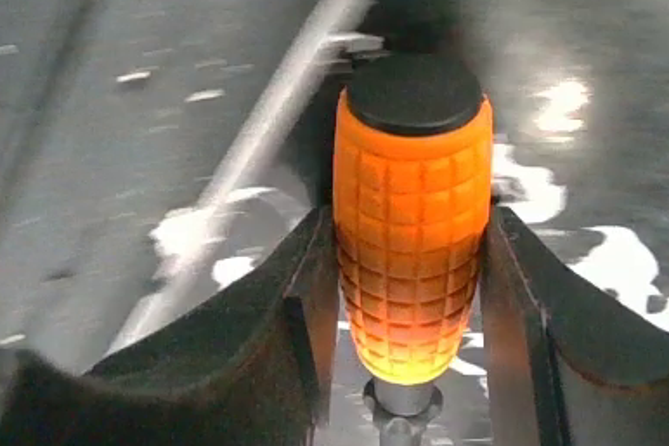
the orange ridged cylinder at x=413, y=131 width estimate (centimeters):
2.6
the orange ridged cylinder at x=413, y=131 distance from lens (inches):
4.6
